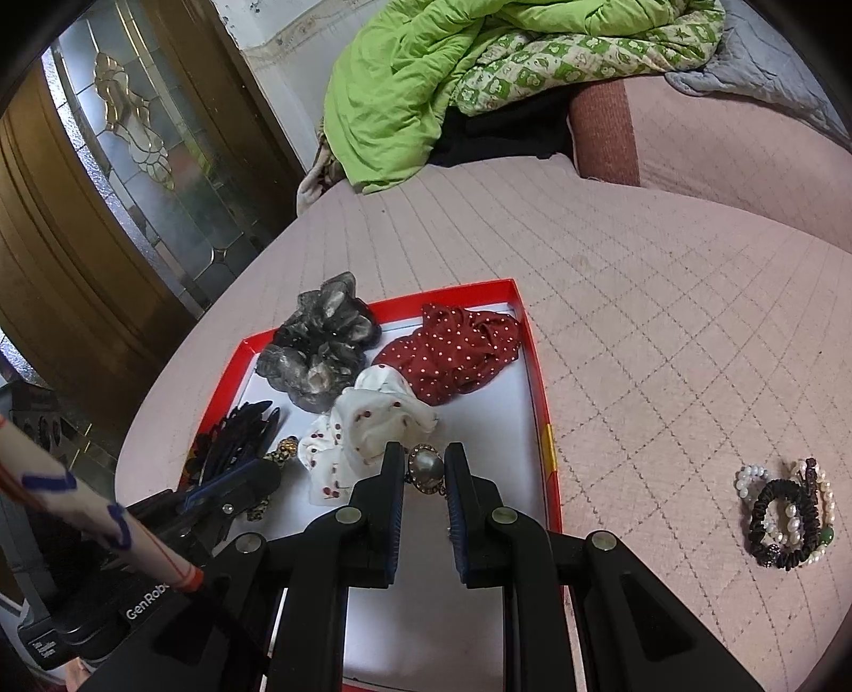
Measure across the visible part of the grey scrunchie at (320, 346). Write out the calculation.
True span ≈ 8.5 cm
Edge pixels: (285, 393), (357, 297)
Apparent span = sqrt((357 - 285)^2 + (393 - 297)^2) = 120 px
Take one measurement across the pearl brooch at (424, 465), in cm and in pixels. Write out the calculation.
True span ≈ 2.0 cm
Edge pixels: (424, 444), (426, 494)
Apparent span = sqrt((426 - 424)^2 + (494 - 444)^2) = 50 px
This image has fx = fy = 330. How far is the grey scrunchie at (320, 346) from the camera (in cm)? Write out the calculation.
Distance from the camera = focal length * true span / apparent span = 330 * 8.5 / 120 = 23.4 cm
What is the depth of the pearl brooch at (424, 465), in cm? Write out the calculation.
Distance from the camera = focal length * true span / apparent span = 330 * 2.0 / 50 = 13.2 cm
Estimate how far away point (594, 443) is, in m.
0.168
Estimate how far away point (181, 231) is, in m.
0.657
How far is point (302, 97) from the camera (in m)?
0.751
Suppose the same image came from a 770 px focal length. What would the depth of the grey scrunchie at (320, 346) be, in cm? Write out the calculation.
Distance from the camera = focal length * true span / apparent span = 770 * 8.5 / 120 = 54.5 cm
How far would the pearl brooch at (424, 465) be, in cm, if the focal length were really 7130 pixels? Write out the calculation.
Distance from the camera = focal length * true span / apparent span = 7130 * 2.0 / 50 = 285.2 cm
